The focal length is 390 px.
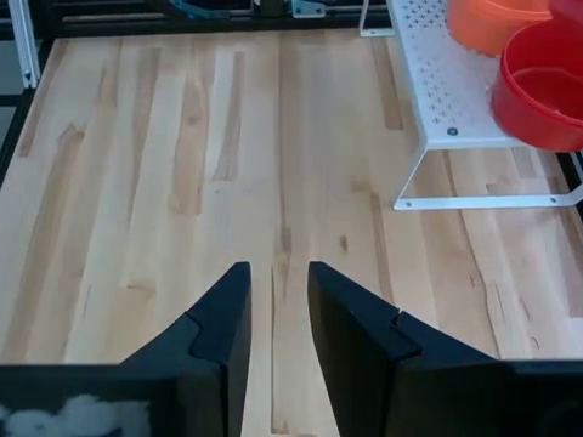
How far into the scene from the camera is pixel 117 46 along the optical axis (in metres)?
0.61

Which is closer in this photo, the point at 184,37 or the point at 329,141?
the point at 329,141

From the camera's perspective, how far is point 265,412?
38.8 centimetres

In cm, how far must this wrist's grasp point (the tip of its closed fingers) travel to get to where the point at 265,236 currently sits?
36.3

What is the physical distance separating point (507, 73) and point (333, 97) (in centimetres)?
26.3

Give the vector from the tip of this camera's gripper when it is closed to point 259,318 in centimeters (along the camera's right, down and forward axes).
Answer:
(-3.5, 9.0, 31.8)

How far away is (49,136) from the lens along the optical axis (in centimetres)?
52.5

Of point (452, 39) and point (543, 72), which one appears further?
point (452, 39)

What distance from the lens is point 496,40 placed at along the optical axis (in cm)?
40.5

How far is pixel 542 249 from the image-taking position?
0.48 metres

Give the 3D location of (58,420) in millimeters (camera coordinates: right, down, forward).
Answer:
(-20, 18, 32)

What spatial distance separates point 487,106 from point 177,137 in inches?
14.46

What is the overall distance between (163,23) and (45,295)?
0.45m

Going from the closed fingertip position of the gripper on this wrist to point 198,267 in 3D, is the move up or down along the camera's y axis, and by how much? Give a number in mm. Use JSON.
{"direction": "down", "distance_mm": 39}

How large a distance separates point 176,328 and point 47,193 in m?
0.51

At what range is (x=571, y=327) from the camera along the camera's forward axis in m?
0.44

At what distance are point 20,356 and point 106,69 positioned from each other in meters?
0.42

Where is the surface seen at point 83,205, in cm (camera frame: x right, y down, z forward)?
(-26.5, -1.6, 47.9)

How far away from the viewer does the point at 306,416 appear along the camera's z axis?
38.8 cm

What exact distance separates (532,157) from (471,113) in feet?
0.67

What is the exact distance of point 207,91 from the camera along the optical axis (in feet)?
1.87

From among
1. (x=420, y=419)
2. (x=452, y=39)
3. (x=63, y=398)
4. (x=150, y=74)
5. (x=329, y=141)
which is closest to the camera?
(x=63, y=398)

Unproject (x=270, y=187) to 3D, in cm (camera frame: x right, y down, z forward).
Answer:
(-2.8, -3.9, 50.1)

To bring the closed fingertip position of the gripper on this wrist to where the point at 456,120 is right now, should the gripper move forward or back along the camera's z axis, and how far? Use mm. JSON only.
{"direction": "forward", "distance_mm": 271}

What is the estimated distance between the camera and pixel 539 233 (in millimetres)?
486

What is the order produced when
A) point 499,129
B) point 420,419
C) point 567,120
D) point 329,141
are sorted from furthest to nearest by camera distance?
point 329,141
point 499,129
point 567,120
point 420,419

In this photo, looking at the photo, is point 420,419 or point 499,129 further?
point 499,129
